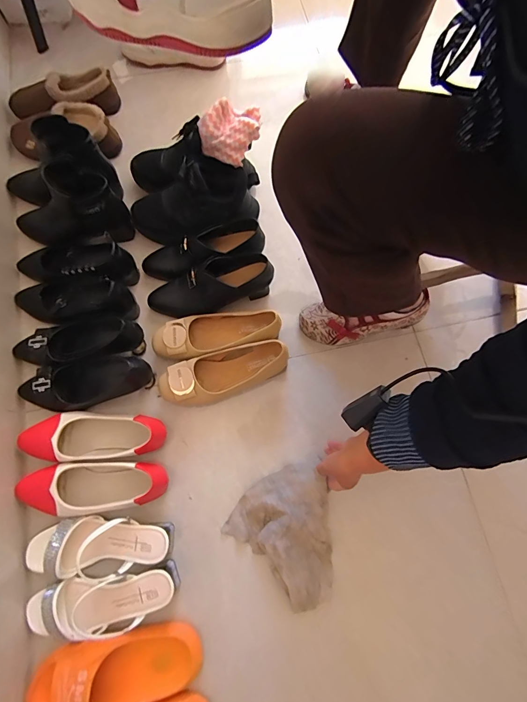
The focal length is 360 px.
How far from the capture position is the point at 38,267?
2.340 feet

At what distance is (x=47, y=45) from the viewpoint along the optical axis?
0.902m

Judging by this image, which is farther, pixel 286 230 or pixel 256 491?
pixel 286 230

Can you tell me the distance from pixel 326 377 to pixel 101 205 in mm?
534

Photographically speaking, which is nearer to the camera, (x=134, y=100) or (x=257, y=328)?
(x=257, y=328)

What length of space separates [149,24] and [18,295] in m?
0.562

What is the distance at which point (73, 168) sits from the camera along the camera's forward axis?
0.646 meters

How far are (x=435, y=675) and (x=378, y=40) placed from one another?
1.179 m

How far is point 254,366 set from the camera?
0.680 m

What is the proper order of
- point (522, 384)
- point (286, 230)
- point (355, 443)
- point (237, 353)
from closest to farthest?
point (522, 384) → point (355, 443) → point (237, 353) → point (286, 230)

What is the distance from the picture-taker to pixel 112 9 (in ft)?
1.170

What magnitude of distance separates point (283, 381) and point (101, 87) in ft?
2.513

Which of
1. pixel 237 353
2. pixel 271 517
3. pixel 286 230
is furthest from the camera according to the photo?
pixel 286 230

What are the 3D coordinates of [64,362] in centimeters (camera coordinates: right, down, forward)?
(-36.2, 2.1, 64.6)

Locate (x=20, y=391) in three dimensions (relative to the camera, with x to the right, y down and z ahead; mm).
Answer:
(-447, 75, 655)

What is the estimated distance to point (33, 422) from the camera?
671 mm

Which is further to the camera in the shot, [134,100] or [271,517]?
[134,100]

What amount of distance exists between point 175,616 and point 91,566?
16.0cm

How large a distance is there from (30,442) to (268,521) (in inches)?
17.25

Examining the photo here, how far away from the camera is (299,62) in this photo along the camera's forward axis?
1.122 m

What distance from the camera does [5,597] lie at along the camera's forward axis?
0.577m

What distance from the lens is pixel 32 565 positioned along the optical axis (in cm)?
58.3

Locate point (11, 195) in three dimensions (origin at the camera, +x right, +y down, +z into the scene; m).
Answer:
(-0.559, -0.347, 0.786)
